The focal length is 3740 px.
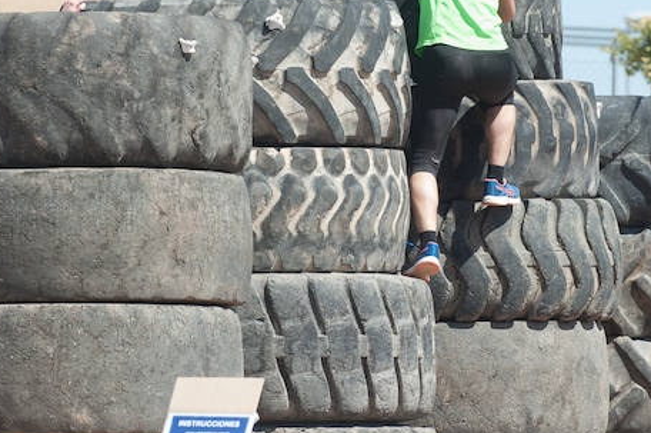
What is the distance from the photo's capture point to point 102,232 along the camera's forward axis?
12.2 metres

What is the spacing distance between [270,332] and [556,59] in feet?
10.1

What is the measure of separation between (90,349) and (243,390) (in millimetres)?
1056

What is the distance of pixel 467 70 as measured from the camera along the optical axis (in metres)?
14.6

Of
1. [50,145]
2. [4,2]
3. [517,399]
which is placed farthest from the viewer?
[4,2]

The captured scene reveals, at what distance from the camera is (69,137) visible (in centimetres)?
1229

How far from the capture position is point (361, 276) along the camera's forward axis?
1390cm

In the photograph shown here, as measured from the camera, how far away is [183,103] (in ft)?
41.1

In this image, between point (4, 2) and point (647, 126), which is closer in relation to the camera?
point (647, 126)

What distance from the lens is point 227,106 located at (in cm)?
1288

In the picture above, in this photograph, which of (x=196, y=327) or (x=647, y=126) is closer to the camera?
(x=196, y=327)

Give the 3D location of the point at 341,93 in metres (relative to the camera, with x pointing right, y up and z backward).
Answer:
(0.06, 0.46, -14.05)

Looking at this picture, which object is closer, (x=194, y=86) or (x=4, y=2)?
(x=194, y=86)

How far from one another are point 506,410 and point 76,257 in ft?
10.5

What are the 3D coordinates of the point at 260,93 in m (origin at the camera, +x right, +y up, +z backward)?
(-0.24, 0.46, -13.94)

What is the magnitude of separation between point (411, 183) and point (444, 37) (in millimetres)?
614

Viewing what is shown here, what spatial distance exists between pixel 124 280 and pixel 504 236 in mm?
3041

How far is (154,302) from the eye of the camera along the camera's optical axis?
12.4 m

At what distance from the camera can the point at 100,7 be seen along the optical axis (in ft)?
47.9

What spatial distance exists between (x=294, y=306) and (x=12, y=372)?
182cm

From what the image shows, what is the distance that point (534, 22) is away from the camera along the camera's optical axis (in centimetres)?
1607

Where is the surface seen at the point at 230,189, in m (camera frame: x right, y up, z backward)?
(-0.33, 0.09, -12.84)

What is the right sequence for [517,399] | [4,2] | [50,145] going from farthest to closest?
[4,2], [517,399], [50,145]
